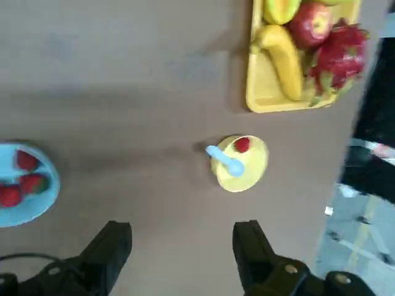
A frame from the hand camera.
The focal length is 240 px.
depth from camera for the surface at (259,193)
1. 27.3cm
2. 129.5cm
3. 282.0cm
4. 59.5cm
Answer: 4
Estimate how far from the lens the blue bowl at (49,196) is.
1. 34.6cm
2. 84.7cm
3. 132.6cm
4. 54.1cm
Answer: 1
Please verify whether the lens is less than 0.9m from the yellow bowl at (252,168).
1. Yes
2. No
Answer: 1
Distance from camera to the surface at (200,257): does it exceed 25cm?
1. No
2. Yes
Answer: 2
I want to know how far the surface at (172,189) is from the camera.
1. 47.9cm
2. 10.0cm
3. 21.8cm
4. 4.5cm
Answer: 1
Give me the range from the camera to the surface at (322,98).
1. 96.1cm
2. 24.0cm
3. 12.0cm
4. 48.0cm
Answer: 4
